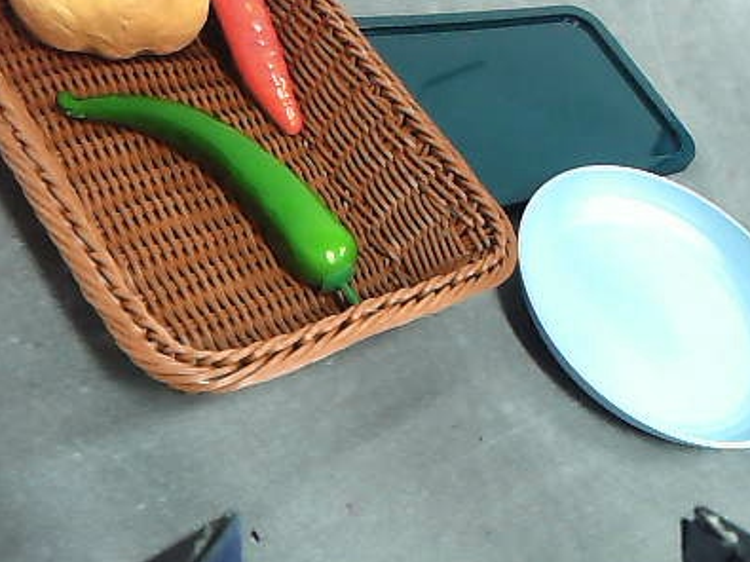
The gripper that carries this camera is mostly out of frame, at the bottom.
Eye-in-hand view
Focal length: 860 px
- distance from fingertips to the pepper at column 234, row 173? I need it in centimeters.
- 31.8 centimeters
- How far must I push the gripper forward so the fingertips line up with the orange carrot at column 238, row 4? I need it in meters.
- 0.369 meters
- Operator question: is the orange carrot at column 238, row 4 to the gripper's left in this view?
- Yep
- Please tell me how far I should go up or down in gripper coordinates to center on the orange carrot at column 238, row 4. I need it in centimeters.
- Up 9.0 centimeters
